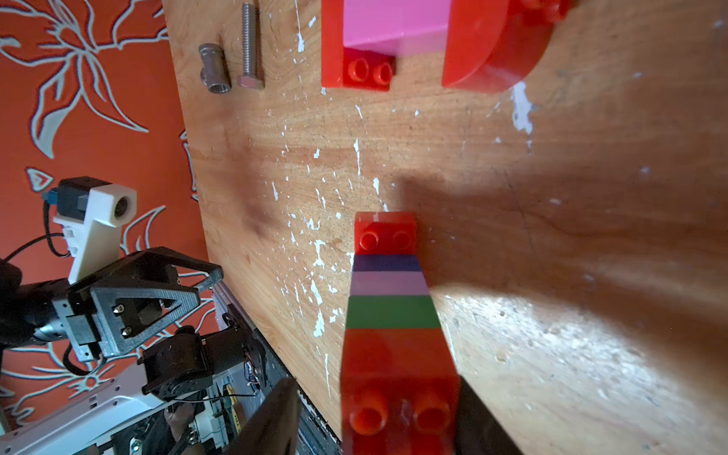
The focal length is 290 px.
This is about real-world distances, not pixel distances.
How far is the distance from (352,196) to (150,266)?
0.849 ft

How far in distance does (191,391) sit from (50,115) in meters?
0.578

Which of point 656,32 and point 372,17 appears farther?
point 372,17

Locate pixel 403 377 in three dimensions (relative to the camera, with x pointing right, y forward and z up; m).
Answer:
(0.010, 0.075, -0.037)

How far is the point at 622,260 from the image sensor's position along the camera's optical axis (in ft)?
0.299

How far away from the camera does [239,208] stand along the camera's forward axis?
1.419 feet

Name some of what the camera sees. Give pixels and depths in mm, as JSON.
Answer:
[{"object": "red end brick", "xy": [394, 404], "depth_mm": 77}, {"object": "grey bolt", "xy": [251, 45], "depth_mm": 268}, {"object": "metal sleeve", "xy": [214, 67], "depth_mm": 347}]

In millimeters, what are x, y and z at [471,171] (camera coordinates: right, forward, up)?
(48, 128, 23)

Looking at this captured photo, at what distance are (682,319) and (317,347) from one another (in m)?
0.270

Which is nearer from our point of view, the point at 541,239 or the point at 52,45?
the point at 541,239

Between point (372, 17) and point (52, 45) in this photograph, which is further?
point (52, 45)

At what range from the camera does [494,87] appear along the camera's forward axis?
10.6 cm

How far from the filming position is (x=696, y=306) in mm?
80

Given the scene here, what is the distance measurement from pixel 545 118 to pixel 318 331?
25.4 centimetres

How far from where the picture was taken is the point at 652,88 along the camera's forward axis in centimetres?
8.0

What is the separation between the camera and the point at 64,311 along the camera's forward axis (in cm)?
25.1

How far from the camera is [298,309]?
0.318 meters

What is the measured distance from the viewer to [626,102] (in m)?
0.084
